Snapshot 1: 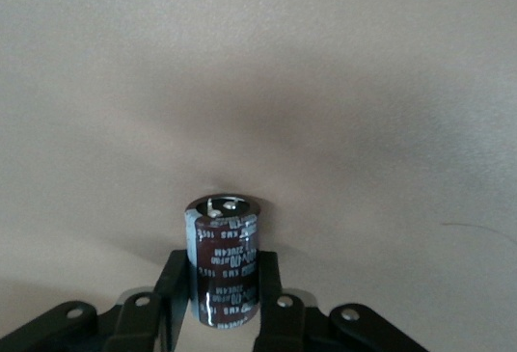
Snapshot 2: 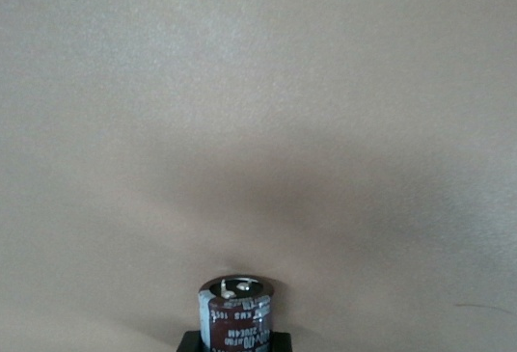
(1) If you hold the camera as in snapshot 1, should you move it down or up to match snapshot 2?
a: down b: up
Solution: b
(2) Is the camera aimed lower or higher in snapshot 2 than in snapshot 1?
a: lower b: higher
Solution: b
